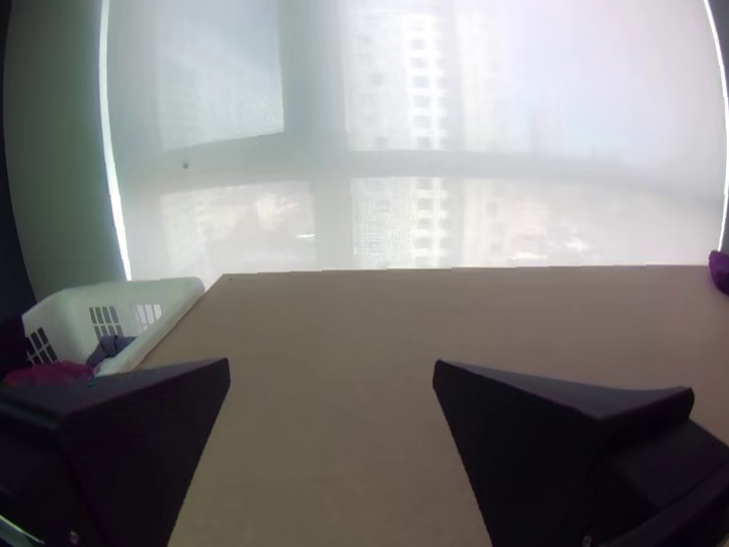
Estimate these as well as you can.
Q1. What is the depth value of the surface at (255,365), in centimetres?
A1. 32.6 centimetres

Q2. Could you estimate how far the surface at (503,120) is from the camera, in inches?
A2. 25.9 inches

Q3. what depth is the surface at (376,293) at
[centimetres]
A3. 48.1 centimetres

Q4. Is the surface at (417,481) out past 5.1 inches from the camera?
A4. yes

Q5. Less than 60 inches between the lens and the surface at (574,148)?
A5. yes

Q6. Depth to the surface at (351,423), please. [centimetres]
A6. 25.4 centimetres

